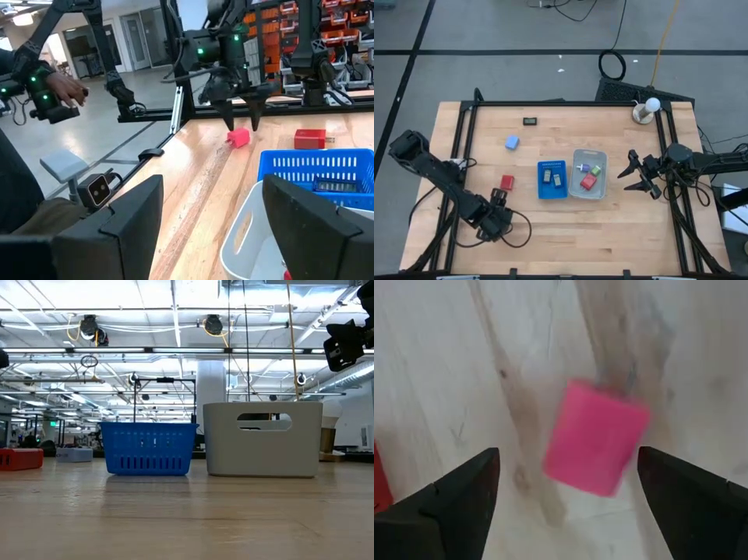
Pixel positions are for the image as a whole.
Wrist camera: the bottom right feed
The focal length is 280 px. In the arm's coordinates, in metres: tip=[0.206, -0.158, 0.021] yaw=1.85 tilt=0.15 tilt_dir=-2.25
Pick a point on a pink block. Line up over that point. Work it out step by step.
Pink block: pixel (594, 436)
Where the gripper would land: (567, 445)
Gap right in the image ≈ 0.011 m
Gap up in the image ≈ 0.005 m
Image right, in the arm's axes = (cos(yaw), sin(yaw)) = (cos(1.85), sin(1.85)) = (-0.276, 0.961)
Image up, in the arm's axes = (-sin(yaw), cos(yaw)) = (-0.961, -0.276)
Move = gap right × image right + gap up × image up = 0.011 × (-0.276, 0.961) + 0.005 × (-0.961, -0.276) = (-0.008, 0.009) m
Goal = tip + move = (0.206, -0.158) + (-0.008, 0.009) = (0.198, -0.149) m
Length of the move = √((-0.008)² + 0.009²) = 0.012 m
Lined up before the move (within 0.02 m)? 0.012 < 0.02, so yes
